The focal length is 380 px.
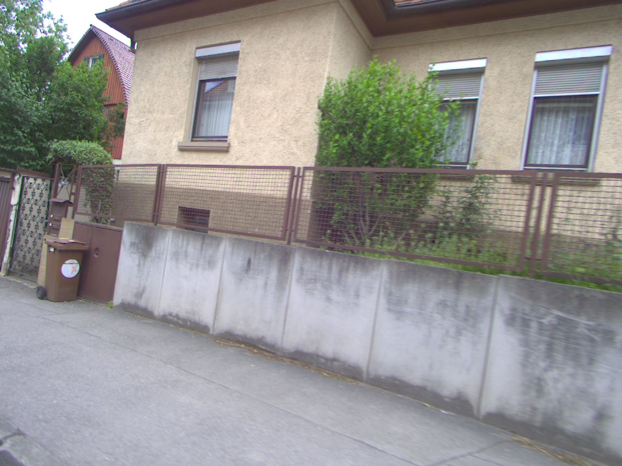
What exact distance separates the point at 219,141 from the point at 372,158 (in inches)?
120

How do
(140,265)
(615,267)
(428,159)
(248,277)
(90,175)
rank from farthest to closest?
(90,175), (140,265), (428,159), (248,277), (615,267)

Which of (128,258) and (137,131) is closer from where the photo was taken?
(128,258)

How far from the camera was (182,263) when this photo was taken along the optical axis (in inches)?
197

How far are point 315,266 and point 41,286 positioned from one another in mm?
5398

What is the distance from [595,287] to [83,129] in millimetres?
12218

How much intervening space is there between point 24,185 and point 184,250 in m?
4.69

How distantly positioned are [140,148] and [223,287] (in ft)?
14.3

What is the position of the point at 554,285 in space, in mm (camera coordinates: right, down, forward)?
(1937, 406, 3171)

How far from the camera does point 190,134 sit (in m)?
7.11

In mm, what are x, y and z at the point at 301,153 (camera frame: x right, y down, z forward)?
(-149, -1156, 5816)

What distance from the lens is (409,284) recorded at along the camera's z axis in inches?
145

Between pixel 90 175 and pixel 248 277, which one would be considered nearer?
pixel 248 277

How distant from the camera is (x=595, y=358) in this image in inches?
119

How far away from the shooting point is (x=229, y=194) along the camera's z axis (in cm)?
623

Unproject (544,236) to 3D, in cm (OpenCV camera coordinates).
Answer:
(201, 4, 344)

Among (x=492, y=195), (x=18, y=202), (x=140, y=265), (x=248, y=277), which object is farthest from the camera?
(x=18, y=202)

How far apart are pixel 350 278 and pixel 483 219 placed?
2945mm

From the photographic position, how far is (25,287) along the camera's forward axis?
21.5 feet

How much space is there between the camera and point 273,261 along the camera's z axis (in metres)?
4.37

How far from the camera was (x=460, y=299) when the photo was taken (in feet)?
11.4

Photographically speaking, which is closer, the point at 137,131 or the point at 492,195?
the point at 492,195

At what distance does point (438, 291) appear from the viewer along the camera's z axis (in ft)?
11.6
